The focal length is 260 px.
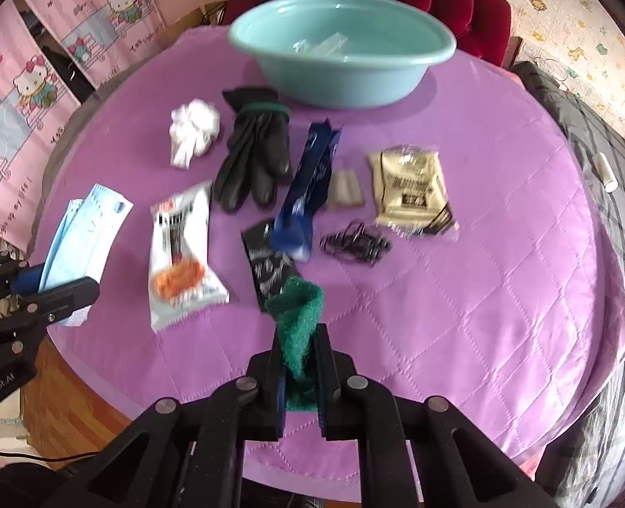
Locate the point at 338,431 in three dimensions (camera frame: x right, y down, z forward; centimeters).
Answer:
(0.8, 5.2, 6.4)

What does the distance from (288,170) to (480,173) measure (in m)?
0.20

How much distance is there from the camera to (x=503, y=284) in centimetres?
19.1

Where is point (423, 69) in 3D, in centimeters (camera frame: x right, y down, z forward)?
(12.7, -20.7, 22.3)

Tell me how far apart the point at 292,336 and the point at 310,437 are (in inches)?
5.40

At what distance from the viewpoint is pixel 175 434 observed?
5.4 cm

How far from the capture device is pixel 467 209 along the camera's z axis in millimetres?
220

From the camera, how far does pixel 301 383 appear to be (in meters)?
0.10

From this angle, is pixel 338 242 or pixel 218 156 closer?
pixel 338 242

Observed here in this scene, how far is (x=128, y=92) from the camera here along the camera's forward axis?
0.33 m

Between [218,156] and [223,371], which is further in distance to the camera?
[218,156]

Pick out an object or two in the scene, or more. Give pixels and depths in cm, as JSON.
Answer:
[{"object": "teal basin", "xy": [341, 73], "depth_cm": 20.4}, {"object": "purple table", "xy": [476, 266], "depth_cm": 20.0}]

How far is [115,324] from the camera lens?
20.6 cm

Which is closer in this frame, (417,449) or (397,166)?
(417,449)

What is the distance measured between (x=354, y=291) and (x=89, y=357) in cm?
28.9

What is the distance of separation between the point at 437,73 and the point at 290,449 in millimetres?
502

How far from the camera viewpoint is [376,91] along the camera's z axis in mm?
235

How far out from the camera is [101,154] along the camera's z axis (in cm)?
28.5
